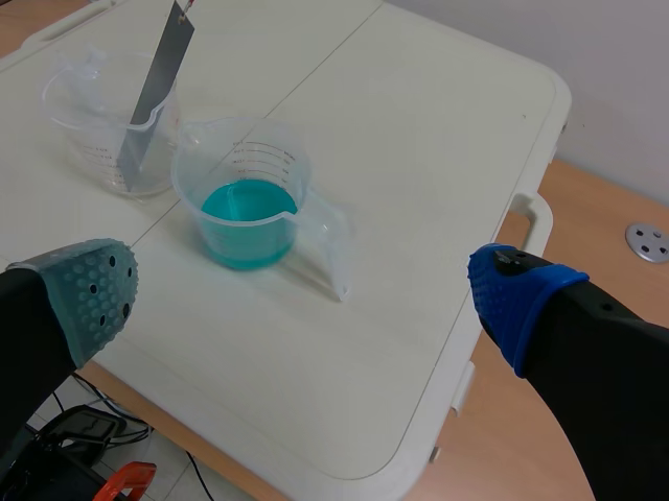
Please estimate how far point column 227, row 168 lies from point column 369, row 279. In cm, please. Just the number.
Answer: 14.9
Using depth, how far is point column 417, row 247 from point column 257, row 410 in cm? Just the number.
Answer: 19.0
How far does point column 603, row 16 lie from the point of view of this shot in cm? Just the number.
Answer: 55.1
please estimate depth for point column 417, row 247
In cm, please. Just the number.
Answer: 36.9
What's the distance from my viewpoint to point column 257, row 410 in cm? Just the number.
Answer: 28.4
